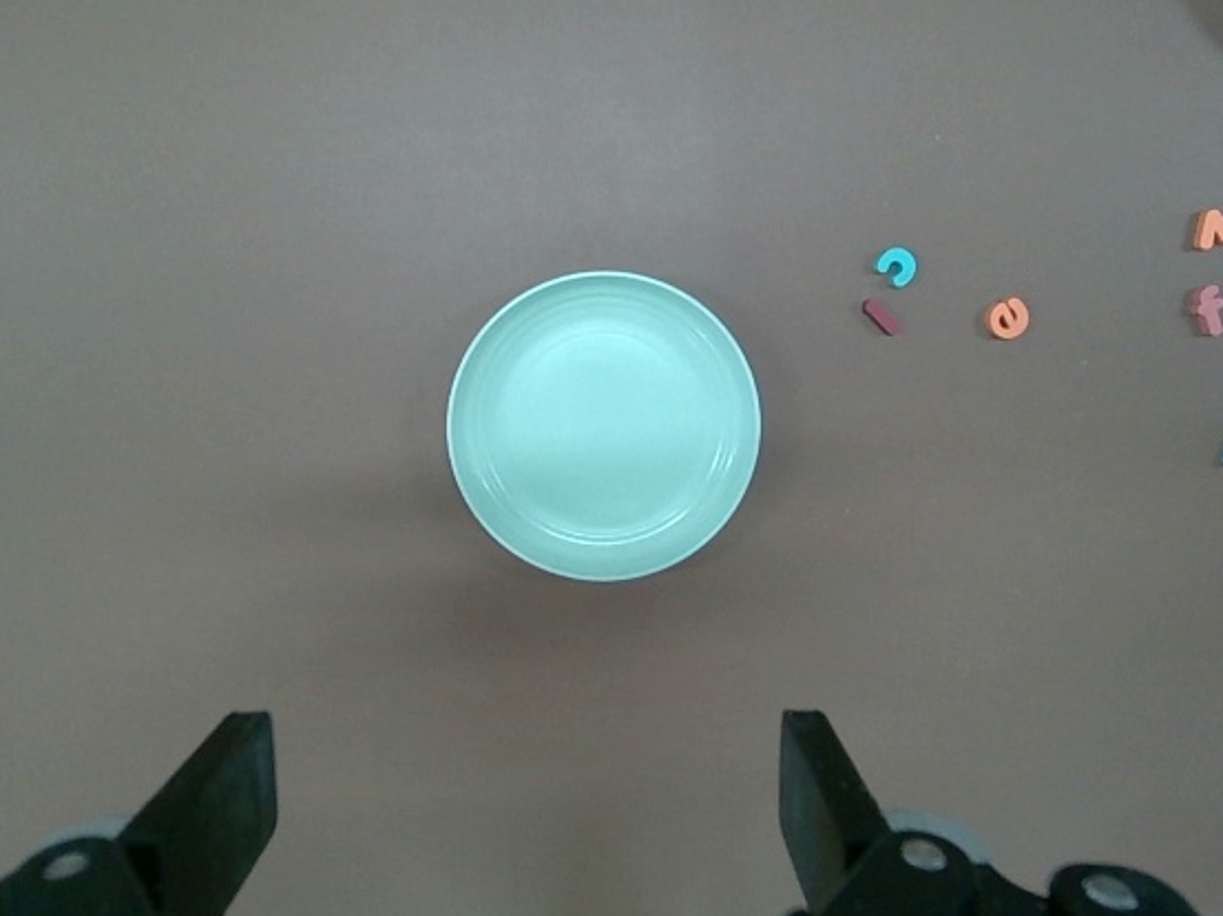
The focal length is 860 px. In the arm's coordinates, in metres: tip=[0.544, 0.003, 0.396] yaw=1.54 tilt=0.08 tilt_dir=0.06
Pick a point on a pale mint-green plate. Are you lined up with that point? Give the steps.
Pale mint-green plate: pixel (604, 397)
Spot straight below the gripper: (563, 399)
Offset right in the image: about 0.027 m
Offset up in the image: about 0.001 m
Image right, in the arm's axes = (cos(yaw), sin(yaw)) = (cos(1.54), sin(1.54)) = (0.031, 1.000)
Image up, in the arm's axes = (-sin(yaw), cos(yaw)) = (-1.000, 0.031)
Move = offset right * image right + offset up * image up = 0.027 * (0.031, 1.000) + 0.001 * (-1.000, 0.031) = (0.000, 0.027) m
Goal = tip + move = (0.544, 0.003) + (0.000, 0.027) = (0.544, 0.030) m
Length of the move = sqrt(0.000^2 + 0.027^2) = 0.027 m
Lined up (within 0.02 m)? 0.027 >= 0.02, so no
